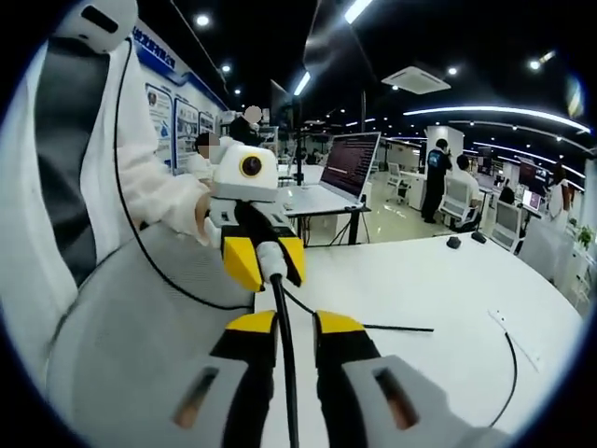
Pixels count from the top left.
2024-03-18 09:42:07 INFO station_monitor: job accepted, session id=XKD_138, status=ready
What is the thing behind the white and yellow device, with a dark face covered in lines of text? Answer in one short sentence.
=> It is a computer screen.
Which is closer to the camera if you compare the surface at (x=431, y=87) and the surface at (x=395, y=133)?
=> surface at (x=431, y=87)
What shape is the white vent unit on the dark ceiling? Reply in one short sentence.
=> The vent unit is square.
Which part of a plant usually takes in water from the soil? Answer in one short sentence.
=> The roots usually take in water from the soil.
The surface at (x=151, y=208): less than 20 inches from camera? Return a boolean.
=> True
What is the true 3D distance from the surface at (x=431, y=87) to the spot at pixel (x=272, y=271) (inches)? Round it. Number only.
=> 147
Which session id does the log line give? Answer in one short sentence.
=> The session id is XKD_138.
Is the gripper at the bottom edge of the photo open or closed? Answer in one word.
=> Open
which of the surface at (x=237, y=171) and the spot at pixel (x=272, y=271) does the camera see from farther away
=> surface at (x=237, y=171)
